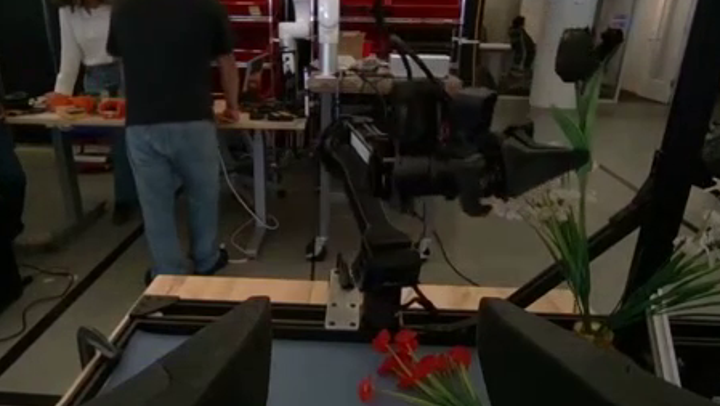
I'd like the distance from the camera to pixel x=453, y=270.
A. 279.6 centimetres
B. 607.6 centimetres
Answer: A. 279.6 centimetres
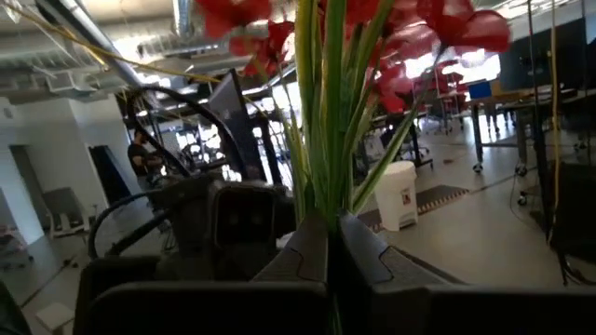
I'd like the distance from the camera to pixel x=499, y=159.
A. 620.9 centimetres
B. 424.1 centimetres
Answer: B. 424.1 centimetres
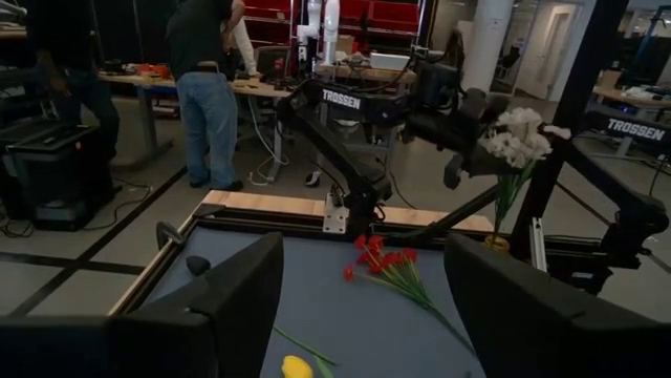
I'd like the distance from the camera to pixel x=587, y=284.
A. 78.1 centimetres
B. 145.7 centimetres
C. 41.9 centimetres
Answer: A. 78.1 centimetres
